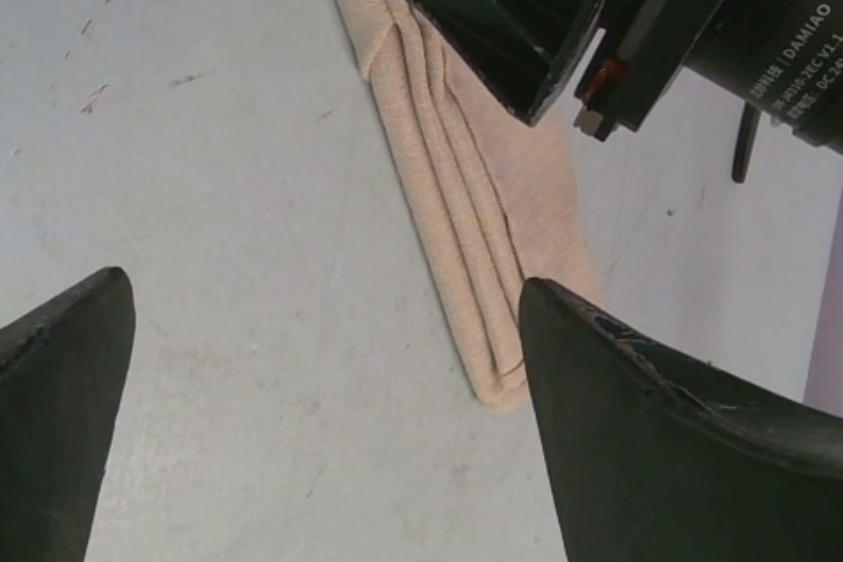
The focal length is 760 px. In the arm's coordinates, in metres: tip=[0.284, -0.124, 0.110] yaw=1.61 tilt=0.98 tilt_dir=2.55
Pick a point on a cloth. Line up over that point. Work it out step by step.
Cloth: at (483, 168)
Going straight down, the gripper lands at: (93, 226)
Gap right in the image ≈ 0.178 m
Gap up in the image ≈ 0.006 m
Image right, in the arm's axes = (cos(yaw), sin(yaw)) = (cos(1.61), sin(1.61)) = (-0.039, 0.999)
Image up, in the arm's axes = (-sin(yaw), cos(yaw)) = (-0.999, -0.039)
Move = gap right · image right + gap up · image up = 0.178 · (-0.039, 0.999) + 0.006 · (-0.999, -0.039) = (-0.013, 0.178) m
Goal = tip + move = (0.284, -0.124) + (-0.013, 0.178) = (0.271, 0.054) m
Length of the move = √((-0.013)² + 0.178²) = 0.178 m
Lined up to begin with (within 0.02 m)? 0.178 ≥ 0.02, so no
